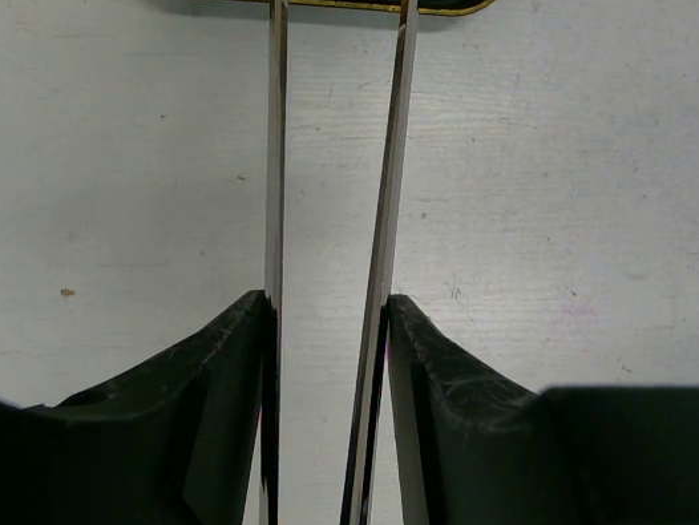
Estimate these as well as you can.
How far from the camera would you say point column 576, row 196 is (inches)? Approximately 10.9 inches.
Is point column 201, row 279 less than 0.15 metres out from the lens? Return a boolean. False
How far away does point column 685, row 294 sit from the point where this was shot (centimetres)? Approximately 29.2 centimetres.
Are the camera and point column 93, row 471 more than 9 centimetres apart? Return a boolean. False
